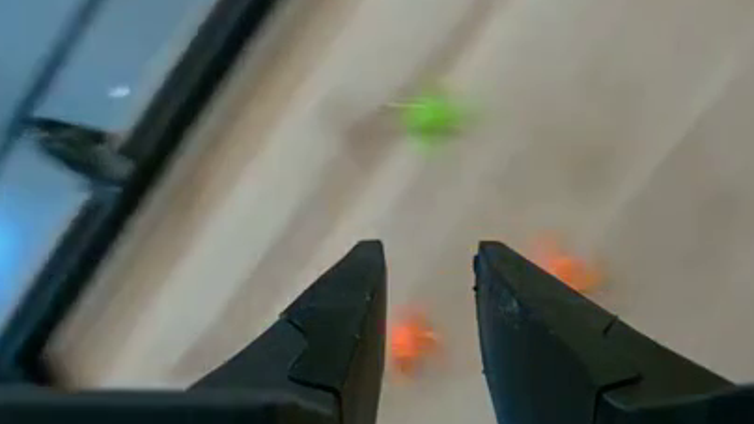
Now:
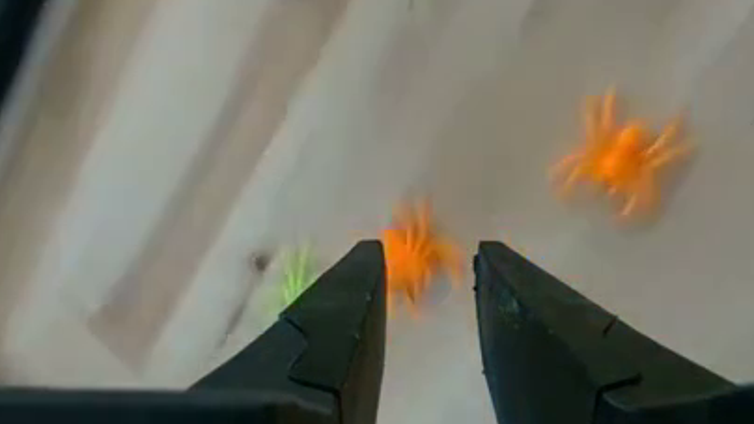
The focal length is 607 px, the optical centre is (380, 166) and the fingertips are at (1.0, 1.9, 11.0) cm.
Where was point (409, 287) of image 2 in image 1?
[409, 365]
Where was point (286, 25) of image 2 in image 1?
[342, 169]
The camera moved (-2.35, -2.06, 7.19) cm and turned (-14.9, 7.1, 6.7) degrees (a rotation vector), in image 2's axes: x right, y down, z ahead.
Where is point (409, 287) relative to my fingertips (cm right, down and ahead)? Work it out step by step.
In image 1: (409, 365)
Lens distortion: small
Corrected for the turn = (409, 365) rotated by (14.9, -7.1, -6.7) degrees = (347, 200)
Shift in y = 200 - 287 = -87 px
Pixels from centre = 200 - 166 = 34 px
Depth = (focal length * move down - pixels from centre * move ahead) / shift = (607 * (-2.06) - 34 * 7.19) / (-87) = (-1250.42 - 244.46) / (-87) = -1494.88 / (-87) = 17.2 cm
Right of the camera = (x - centre x) * depth / focal length = (409 - 380) * 17.2 / 607 = 0.8 cm
Down from the camera = (y - centre y) * depth / focal length = (287 - 166) * 17.2 / 607 = 3.4 cm
Offset = (right, down, depth) - fingertips = (0.8, 3.4, 17.2) - (1.0, 1.9, 11.0) = (-0.2, 1.5, 6.2) cm
If I closed now, would that point be between the fingertips? no
